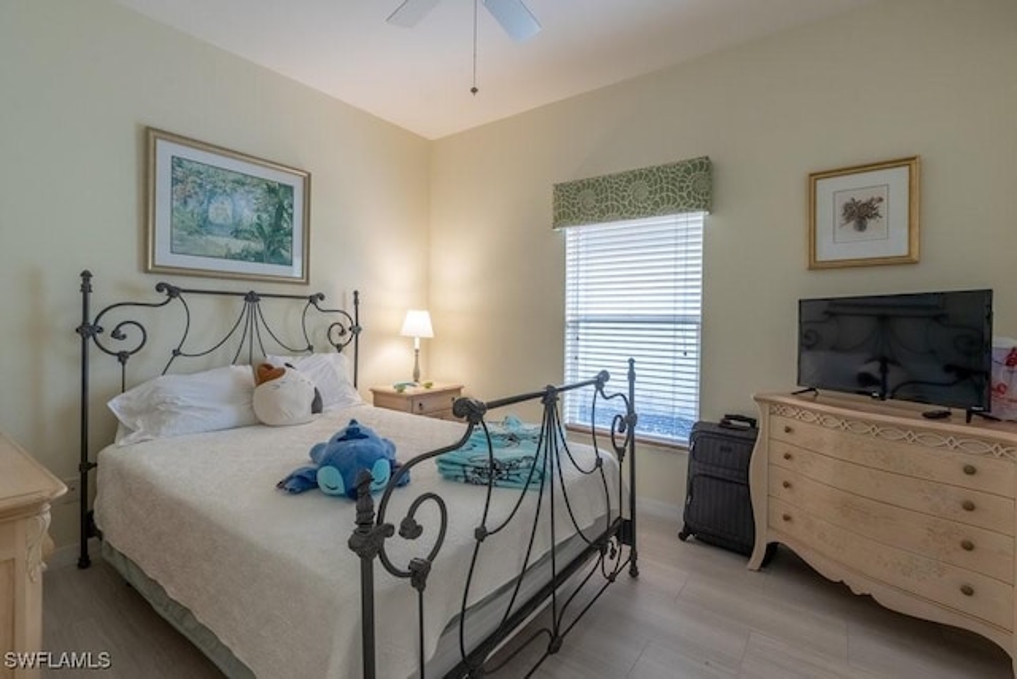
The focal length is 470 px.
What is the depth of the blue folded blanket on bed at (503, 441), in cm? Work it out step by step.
Endpoints: (436, 459), (542, 464)
Actual span ≈ 37.7 cm
Apparent span = sqrt((542 - 436)^2 + (464 - 459)^2) = 106 px
Depth = focal length * actual span / apparent span = 470 * 37.7 / 106 = 167.2 cm
